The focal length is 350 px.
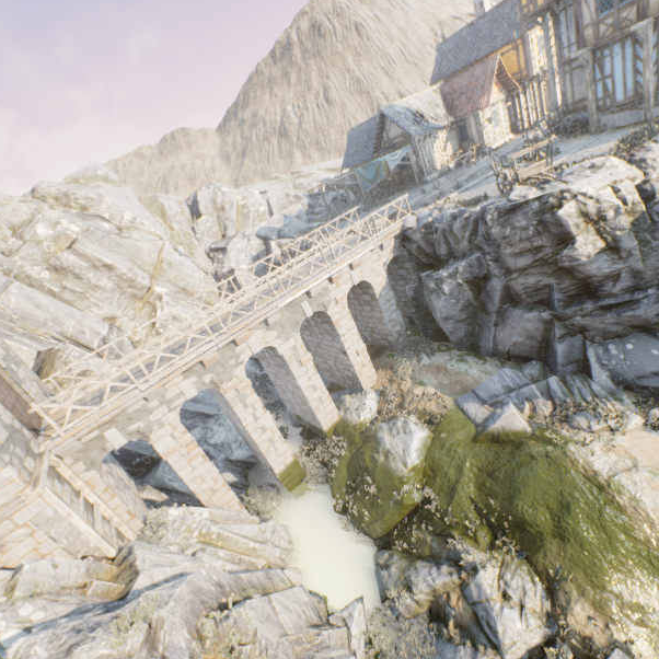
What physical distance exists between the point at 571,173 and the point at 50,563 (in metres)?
19.7

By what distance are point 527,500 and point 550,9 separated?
2623cm

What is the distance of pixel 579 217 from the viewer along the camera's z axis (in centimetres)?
1225

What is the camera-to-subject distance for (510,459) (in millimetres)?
12269

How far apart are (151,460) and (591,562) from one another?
17799 mm

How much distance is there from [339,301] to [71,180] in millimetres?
29097

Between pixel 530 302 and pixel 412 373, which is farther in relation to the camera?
pixel 412 373

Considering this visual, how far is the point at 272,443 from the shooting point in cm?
1575

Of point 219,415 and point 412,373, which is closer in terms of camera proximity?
point 412,373

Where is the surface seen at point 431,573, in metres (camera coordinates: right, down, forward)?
(3.19, 7.58, 10.68)

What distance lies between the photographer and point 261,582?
10.4 metres

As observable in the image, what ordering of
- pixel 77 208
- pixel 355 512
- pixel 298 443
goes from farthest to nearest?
pixel 77 208, pixel 298 443, pixel 355 512

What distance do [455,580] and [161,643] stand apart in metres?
7.97

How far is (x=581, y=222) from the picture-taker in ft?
40.4

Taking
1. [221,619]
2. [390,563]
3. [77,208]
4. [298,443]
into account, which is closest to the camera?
[221,619]

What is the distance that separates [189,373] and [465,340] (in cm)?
1293

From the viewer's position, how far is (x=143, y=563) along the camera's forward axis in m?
9.48

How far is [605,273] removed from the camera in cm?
1263

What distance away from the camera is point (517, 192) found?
13722mm

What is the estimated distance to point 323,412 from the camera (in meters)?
17.2

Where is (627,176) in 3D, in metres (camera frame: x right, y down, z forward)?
(10.21, -5.21, 11.87)

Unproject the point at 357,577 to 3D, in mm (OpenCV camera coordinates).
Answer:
(998, 8764, 12179)

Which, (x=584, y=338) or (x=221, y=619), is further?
(x=584, y=338)
